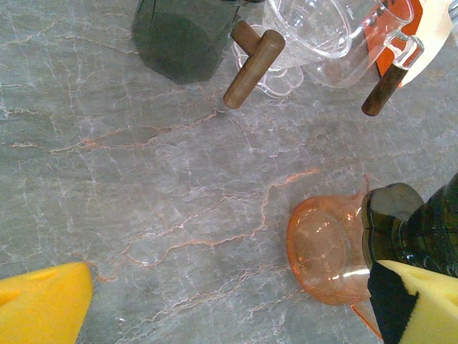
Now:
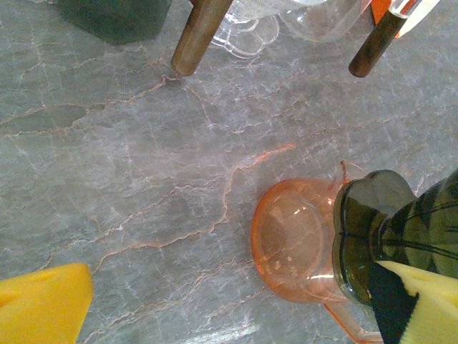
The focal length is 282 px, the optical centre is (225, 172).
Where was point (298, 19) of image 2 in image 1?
[318, 69]
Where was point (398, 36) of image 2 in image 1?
[400, 85]
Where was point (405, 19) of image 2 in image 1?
[407, 70]
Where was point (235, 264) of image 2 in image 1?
[272, 267]
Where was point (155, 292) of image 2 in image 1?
[208, 284]
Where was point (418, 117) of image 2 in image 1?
[424, 154]
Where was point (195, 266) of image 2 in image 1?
[239, 265]
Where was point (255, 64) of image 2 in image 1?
[284, 103]
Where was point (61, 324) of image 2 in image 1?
on the gripper
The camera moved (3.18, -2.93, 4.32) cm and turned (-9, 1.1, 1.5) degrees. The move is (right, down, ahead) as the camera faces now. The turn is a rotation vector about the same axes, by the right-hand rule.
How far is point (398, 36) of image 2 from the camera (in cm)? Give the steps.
In image 1: (400, 85)
Lens distortion: small
With the camera's turn undone = (400, 85) rotated by (9, -1.1, -1.5) degrees = (401, 30)
Disparity in y = 30 - 36 = -6 px, too small to triangulate
Estimated depth ≈ 40.7 cm
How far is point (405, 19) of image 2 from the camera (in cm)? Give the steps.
In image 1: (407, 70)
Lens distortion: small
With the camera's turn undone = (407, 70) rotated by (9, -1.1, -1.5) degrees = (409, 13)
Disparity in y = 13 - 19 = -6 px, too small to triangulate
Estimated depth ≈ 25.1 cm
